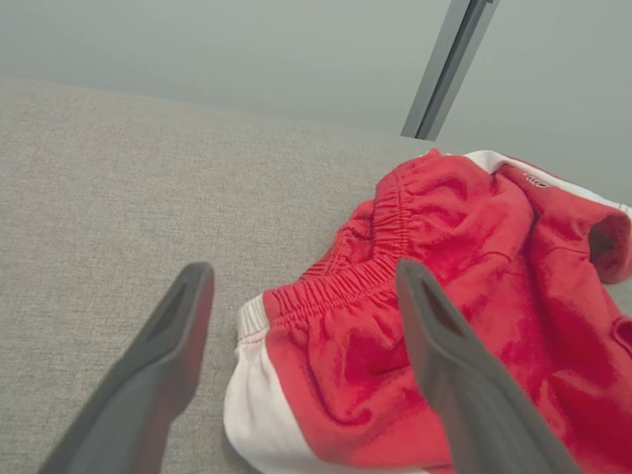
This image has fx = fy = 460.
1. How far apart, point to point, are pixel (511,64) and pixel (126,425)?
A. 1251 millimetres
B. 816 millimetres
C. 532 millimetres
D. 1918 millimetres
B. 816 millimetres
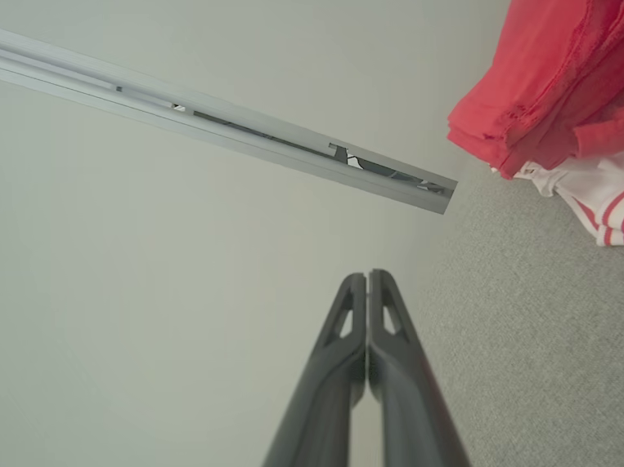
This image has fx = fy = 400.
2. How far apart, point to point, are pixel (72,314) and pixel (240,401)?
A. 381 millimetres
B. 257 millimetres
A. 381 millimetres
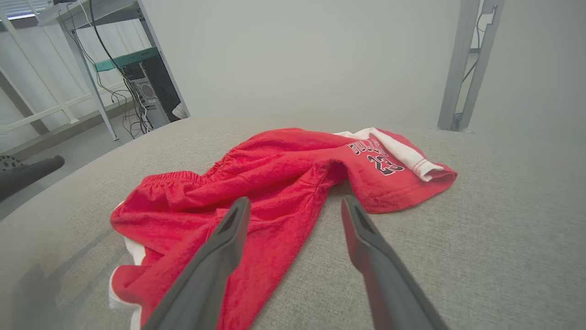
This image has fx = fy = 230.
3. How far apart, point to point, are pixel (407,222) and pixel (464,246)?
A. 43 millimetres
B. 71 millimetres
A. 43 millimetres
